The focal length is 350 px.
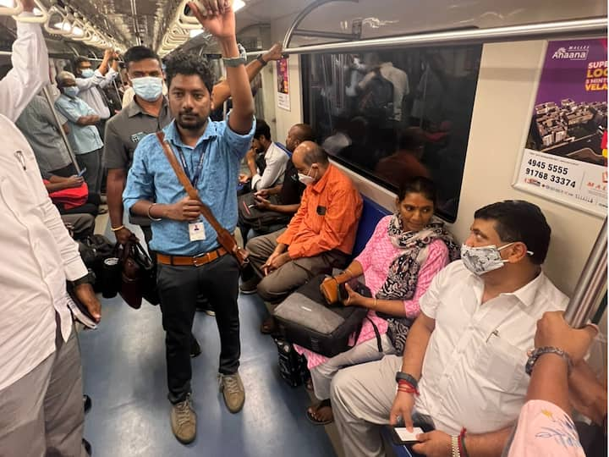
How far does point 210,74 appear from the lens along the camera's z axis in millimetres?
1758

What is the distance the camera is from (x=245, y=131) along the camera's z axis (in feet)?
5.56

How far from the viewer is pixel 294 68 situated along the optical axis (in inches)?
166

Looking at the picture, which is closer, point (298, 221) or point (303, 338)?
point (303, 338)

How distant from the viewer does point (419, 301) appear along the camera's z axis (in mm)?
1841

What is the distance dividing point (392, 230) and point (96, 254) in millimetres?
2166

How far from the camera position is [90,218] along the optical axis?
11.2 feet

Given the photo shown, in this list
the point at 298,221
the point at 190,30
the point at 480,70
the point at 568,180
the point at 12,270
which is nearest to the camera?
the point at 12,270

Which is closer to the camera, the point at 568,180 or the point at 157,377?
the point at 568,180

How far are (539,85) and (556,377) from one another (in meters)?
1.24

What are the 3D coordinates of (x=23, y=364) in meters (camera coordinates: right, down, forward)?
(-1.00, 0.48, 1.24)

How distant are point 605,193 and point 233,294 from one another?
185 centimetres

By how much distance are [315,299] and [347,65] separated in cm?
229

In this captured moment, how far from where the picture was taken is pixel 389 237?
218 cm

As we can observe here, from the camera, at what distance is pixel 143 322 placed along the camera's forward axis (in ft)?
10.3

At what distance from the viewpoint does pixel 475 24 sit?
1.82 metres

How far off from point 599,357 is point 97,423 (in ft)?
8.90

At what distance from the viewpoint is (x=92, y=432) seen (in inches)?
86.0

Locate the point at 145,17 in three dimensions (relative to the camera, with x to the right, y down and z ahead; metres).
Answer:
(-3.01, -3.99, 6.56)

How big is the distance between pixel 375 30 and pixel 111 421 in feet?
10.9

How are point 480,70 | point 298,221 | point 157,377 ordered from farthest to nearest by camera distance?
point 298,221 > point 157,377 > point 480,70

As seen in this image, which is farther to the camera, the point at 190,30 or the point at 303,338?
the point at 190,30

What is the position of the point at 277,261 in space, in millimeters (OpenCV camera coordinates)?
(-237, 288, 2988)
